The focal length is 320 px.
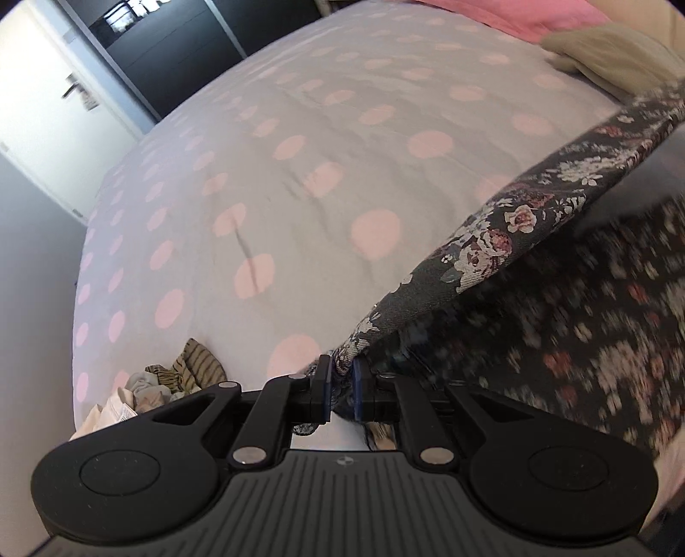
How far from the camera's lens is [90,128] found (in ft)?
3.116

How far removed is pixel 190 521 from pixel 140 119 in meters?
1.724

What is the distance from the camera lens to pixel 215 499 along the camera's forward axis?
4.5 cm

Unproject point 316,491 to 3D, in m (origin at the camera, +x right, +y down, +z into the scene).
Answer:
(-0.005, 0.038, 0.050)

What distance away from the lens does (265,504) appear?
0.046m

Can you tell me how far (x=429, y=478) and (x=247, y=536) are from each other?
35 mm

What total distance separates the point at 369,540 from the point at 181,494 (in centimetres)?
3.4

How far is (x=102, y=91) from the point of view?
94.3 cm

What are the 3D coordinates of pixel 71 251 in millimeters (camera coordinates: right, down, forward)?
(-1140, -142, 978)

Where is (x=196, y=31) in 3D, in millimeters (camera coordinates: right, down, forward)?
(-875, -1527, 1310)

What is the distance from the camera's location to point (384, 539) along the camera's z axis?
0.038 m

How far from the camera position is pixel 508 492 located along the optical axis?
0.044 m

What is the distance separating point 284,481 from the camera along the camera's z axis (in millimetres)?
52

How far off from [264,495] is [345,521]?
0.015 m

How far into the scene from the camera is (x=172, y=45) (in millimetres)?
1209

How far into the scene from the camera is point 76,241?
997mm
